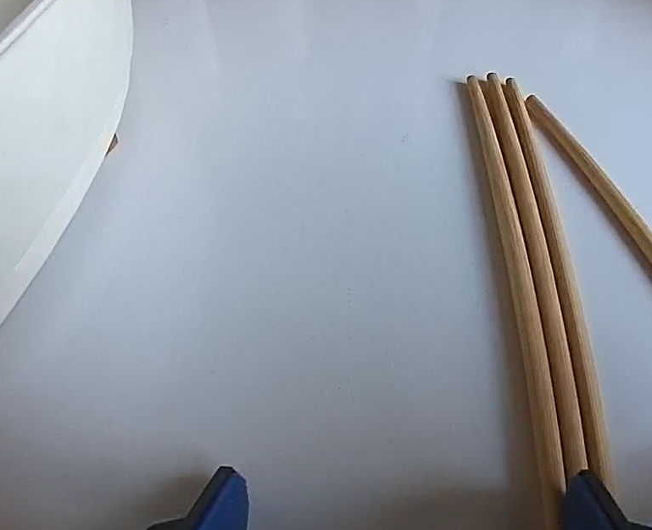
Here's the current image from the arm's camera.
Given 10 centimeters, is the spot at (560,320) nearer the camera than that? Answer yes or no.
No

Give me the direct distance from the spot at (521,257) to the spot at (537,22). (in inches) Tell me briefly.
Measured point to point, the spot at (521,257) and the spot at (537,22) are 5.9 inches apart.

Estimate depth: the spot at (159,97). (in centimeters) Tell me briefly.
The range from the camera to the spot at (159,97) is 19.9 centimeters.

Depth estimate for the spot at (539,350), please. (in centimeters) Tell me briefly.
From the lens, the spot at (539,350) is about 12.9 centimeters away.

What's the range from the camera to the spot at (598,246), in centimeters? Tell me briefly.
Along the camera's viewing axis, the spot at (598,246) is 15.2 centimeters out.

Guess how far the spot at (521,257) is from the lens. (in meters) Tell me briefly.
From where the picture was taken, the spot at (521,257) is about 0.145 meters away.

